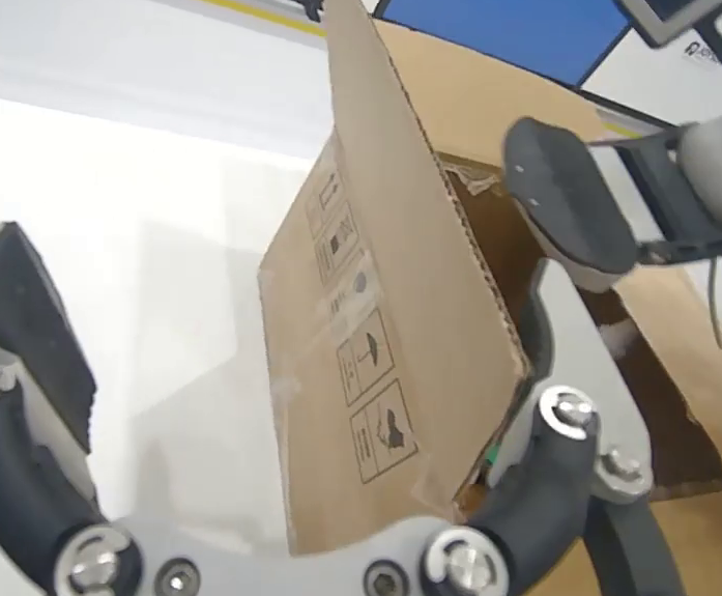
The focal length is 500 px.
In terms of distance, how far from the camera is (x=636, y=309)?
0.354 metres

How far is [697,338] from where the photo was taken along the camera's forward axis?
0.368 m

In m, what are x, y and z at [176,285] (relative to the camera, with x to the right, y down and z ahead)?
(-0.145, -0.009, 0.379)

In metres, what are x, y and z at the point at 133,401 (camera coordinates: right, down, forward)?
(-0.149, 0.070, 0.317)

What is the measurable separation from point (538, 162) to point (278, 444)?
0.261 metres

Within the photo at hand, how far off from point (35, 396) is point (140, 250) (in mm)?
334

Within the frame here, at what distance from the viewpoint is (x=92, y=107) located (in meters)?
1.324

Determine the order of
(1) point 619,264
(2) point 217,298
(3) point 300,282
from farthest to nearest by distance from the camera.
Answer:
1. (2) point 217,298
2. (3) point 300,282
3. (1) point 619,264

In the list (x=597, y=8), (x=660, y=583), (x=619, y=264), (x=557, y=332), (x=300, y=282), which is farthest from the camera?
(x=597, y=8)

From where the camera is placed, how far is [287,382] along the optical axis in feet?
1.100

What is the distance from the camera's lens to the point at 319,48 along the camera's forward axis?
7.060 feet

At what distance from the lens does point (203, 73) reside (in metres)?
1.668

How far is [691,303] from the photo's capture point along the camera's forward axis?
40.0 cm

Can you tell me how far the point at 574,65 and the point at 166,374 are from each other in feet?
10.769

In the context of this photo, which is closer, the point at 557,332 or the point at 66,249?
the point at 557,332

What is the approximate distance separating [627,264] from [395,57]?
0.914 ft

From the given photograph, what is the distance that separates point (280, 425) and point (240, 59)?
6.065 ft

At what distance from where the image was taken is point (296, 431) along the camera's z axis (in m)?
0.317

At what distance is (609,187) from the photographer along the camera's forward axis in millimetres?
168

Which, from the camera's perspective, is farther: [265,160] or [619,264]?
[265,160]

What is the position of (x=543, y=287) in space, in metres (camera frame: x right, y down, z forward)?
(0.039, -0.003, 0.114)

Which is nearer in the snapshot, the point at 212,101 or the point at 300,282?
the point at 300,282

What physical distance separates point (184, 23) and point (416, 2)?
119.7 cm
